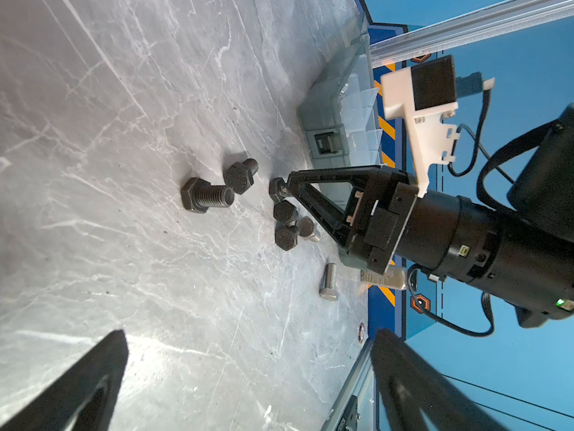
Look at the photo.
The remaining forward travel before the fingers are even with the black bolt at [203, 195] is 92 mm.
The lateral and vertical move bringing the gripper in line with the black bolt at [203, 195] is 30 mm left and 13 mm up.
The axial distance from the jaws to the silver screw at [327, 292] is 213 mm.
Aligning the TCP with the silver screw at [327, 292] requires a shift to the right.
